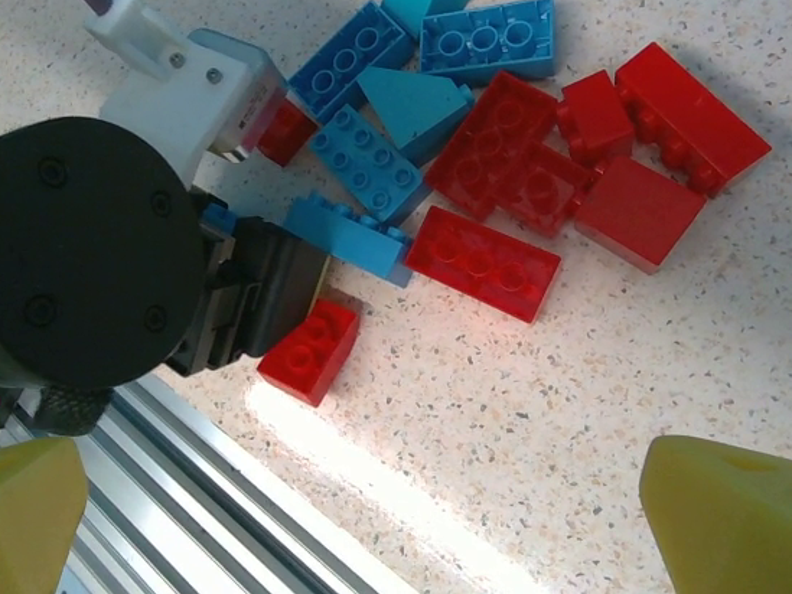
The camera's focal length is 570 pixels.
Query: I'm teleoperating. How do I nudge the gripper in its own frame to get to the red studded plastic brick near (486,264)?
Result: Right: 5.8 cm; down: 4.4 cm; forward: 15.8 cm
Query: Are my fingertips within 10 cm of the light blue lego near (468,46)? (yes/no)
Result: No
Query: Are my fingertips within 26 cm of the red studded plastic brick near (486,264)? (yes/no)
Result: Yes
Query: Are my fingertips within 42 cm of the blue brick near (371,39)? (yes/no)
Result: Yes
